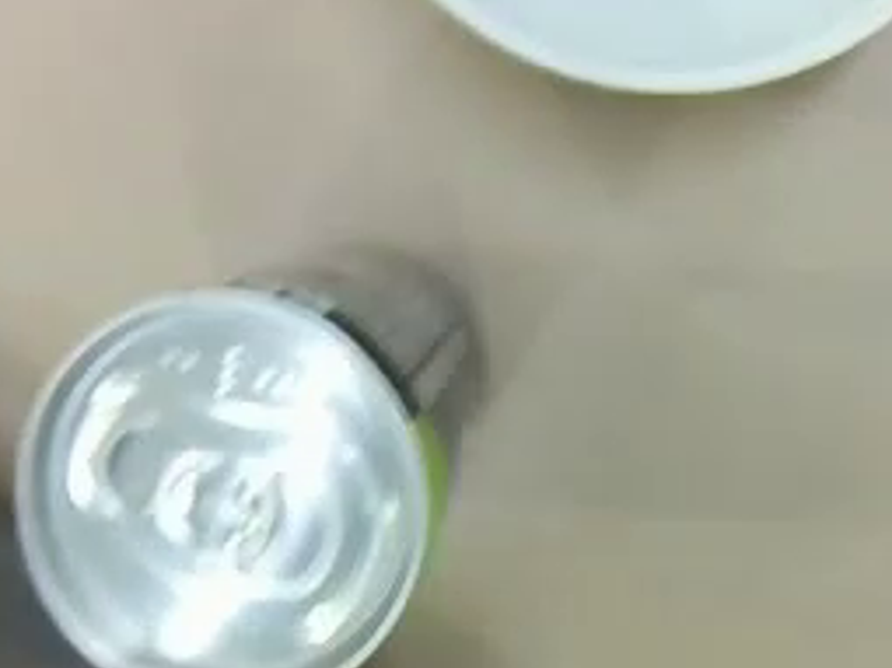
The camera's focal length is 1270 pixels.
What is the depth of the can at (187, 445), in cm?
12.6
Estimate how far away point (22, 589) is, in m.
0.250
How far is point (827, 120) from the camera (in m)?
0.233
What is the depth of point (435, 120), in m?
0.231
